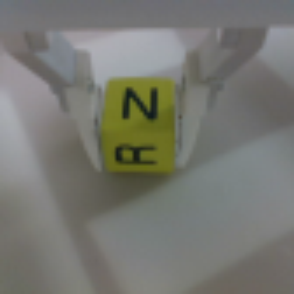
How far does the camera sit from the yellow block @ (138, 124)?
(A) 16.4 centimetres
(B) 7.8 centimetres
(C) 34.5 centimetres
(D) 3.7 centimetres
(A) 16.4 centimetres

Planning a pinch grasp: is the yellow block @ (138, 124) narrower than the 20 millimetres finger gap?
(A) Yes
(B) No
(B) No

